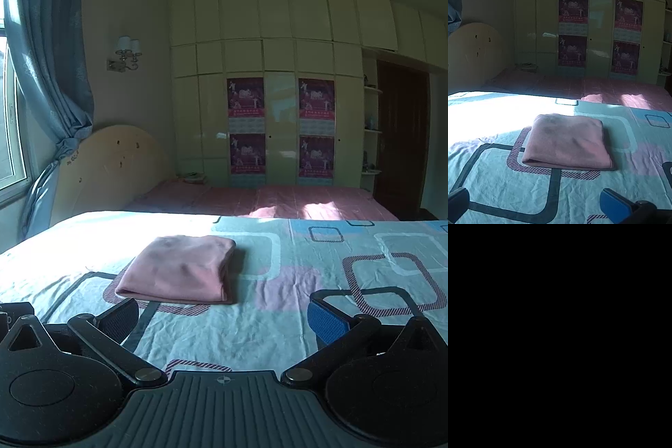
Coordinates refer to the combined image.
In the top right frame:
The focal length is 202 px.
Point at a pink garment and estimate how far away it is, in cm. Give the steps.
Position in the image: (567, 142)
Endpoints: (528, 139), (605, 145)
Apparent size = sqrt((605 - 528)^2 + (145 - 139)^2) = 77 px
Real size ≈ 21.5 cm
Depth = focal length * real size / apparent size = 202 * 21.5 / 77 = 56.4 cm
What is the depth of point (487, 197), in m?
0.429
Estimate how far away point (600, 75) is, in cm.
264.0
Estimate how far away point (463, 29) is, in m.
1.302
